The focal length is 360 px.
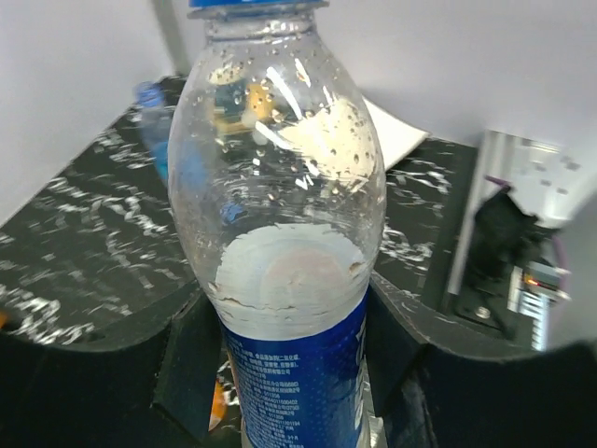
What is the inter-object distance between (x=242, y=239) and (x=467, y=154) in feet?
2.316

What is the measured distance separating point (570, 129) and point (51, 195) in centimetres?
97.0

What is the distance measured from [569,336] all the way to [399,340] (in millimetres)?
531

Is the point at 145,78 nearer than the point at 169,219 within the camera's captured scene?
No

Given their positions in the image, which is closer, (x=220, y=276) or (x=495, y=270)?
(x=220, y=276)

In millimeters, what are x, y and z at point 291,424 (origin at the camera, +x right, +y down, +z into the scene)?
(-3, 59, 109)

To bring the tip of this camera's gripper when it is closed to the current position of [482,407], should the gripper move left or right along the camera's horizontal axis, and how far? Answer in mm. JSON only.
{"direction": "right", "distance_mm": 31}

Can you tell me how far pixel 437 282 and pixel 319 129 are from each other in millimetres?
512

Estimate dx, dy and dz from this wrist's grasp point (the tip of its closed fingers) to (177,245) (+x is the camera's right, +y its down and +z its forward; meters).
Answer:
(-0.199, 0.011, 0.447)

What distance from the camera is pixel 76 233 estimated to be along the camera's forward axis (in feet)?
2.041

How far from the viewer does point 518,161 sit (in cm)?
67.0

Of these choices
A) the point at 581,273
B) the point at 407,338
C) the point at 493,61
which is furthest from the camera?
the point at 493,61

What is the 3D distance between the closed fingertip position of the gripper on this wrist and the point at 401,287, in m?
0.424

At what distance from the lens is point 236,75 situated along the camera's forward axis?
0.286 feet

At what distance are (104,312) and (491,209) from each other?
1.825 ft

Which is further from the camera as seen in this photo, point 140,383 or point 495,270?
point 495,270

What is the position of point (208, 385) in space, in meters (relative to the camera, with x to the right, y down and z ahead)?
(-0.029, 0.050, 0.115)

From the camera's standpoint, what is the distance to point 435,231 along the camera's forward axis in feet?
1.948

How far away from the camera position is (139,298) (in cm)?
54.7

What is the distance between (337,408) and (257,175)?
76 millimetres

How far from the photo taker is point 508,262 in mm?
463

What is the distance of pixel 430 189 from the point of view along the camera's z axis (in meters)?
0.643

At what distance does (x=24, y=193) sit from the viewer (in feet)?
2.177

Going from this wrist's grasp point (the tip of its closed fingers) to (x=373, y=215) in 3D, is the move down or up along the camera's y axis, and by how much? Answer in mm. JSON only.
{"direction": "up", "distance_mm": 23}

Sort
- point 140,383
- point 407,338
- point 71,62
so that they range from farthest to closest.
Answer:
point 71,62 > point 407,338 > point 140,383

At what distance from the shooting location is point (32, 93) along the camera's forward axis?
0.623m

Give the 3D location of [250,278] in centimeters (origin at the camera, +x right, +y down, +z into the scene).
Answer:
(-1.3, 1.3, 9.4)
